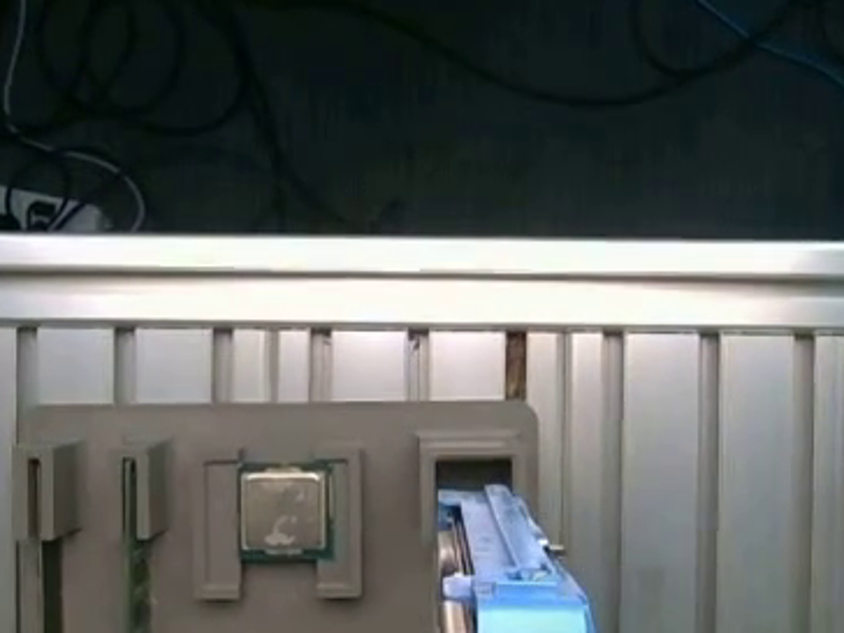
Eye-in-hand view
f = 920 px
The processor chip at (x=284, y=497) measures 3.3 cm across.
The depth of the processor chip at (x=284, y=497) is 35.1 cm.
